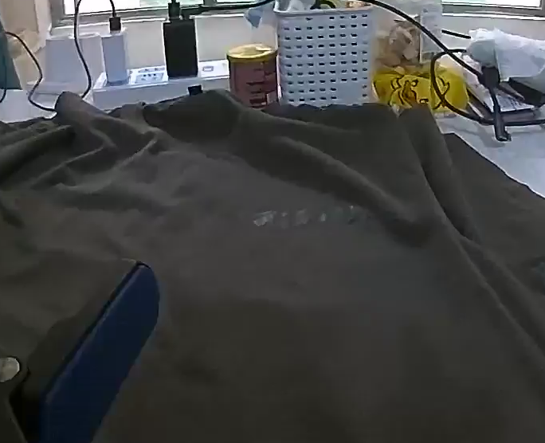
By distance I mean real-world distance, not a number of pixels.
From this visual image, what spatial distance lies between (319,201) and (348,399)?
169mm

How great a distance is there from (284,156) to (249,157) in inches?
1.36

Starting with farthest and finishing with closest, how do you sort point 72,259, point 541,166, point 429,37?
1. point 429,37
2. point 541,166
3. point 72,259

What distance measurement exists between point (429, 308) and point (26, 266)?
0.872 ft

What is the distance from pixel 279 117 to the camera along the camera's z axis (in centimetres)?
41.8

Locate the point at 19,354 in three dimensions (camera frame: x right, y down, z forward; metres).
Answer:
(-0.150, 0.083, 0.254)

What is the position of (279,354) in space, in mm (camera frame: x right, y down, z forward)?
(2, 69, 250)

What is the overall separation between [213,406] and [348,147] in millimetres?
248

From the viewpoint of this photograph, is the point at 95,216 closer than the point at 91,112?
Yes

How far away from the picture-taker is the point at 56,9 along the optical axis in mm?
1942

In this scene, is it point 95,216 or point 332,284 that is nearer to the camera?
point 332,284

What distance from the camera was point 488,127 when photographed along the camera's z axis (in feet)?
1.420

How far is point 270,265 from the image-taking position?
0.308 metres

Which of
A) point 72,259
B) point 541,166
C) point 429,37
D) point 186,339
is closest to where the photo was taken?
point 186,339

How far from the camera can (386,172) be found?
35.7 centimetres

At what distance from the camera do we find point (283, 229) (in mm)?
338

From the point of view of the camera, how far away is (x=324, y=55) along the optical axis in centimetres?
45.0

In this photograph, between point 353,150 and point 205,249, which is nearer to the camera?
point 205,249

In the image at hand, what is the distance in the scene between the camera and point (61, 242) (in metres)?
0.337

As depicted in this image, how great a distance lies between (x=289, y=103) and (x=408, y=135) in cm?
15.2

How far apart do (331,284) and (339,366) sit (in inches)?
2.39

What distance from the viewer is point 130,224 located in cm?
35.4

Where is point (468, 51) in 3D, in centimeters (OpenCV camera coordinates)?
(19.3, -16.7, 43.7)
